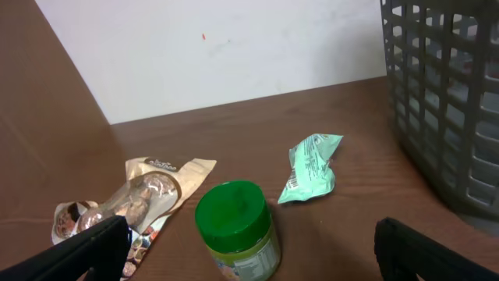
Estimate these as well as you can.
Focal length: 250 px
Q1. Taking x as the pixel column, increasing rightward, which object would argmax over x return: the green-lidded jar or the mint packet located at (310, 182)?
[a] the mint packet [b] the green-lidded jar
A1. [a]

Q2. If the green-lidded jar is dragged toward the mint packet located at (310, 182), which side of the green-lidded jar leads, left or right?
[a] left [b] right
A2. [b]

